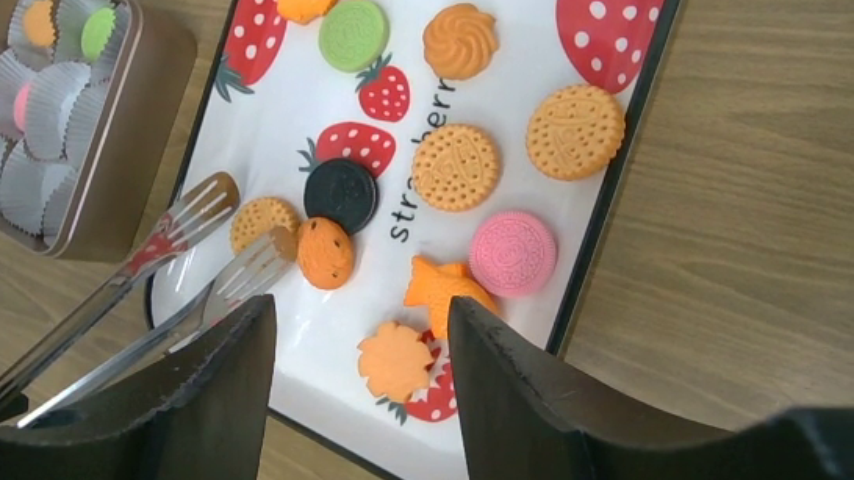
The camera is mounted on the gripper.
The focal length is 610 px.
Prompt: Which of the gripper's sides, left or right, faces away from the orange cookie at pixel x=577, y=128 from the wrist camera's view?
Response: Left.

Prompt: If the camera pans right, will the orange cookie at pixel x=577, y=128 drift toward the middle of the frame?
Response: Yes.

